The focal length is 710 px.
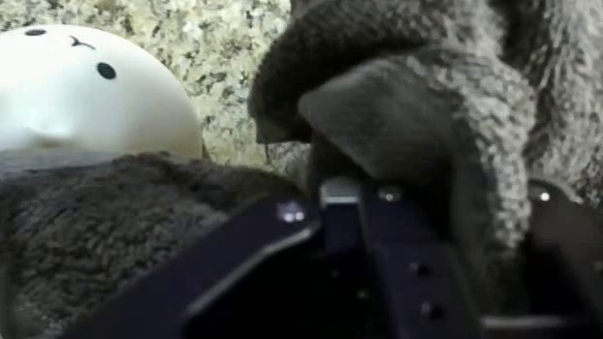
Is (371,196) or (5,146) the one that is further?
(5,146)

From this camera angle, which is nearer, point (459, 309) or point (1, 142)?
point (459, 309)

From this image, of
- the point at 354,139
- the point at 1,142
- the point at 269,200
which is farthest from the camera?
the point at 1,142

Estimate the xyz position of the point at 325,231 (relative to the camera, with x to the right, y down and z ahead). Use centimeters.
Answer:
(0.4, 1.1, 12.6)

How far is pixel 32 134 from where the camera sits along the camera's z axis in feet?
0.906

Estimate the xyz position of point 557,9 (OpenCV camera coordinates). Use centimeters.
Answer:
(5.3, -3.3, 14.5)

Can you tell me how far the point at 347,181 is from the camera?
0.136 m

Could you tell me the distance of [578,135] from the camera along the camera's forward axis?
0.148 meters

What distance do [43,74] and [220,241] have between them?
20.4 cm

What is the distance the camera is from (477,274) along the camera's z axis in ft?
0.400

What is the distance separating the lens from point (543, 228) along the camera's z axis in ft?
0.395

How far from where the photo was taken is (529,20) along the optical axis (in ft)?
0.481

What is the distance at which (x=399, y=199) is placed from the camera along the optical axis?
129 millimetres

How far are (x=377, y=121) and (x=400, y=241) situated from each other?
36mm

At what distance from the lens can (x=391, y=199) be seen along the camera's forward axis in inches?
5.07

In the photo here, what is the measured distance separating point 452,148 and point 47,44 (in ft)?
0.735

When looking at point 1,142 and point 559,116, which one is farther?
point 1,142

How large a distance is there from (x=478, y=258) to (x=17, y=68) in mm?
225

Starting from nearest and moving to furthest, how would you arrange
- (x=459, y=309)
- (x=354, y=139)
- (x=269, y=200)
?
1. (x=459, y=309)
2. (x=269, y=200)
3. (x=354, y=139)

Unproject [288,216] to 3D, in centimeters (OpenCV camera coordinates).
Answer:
(-0.2, 0.8, 12.1)

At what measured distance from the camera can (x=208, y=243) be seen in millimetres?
114

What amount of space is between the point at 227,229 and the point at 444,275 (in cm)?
3.7
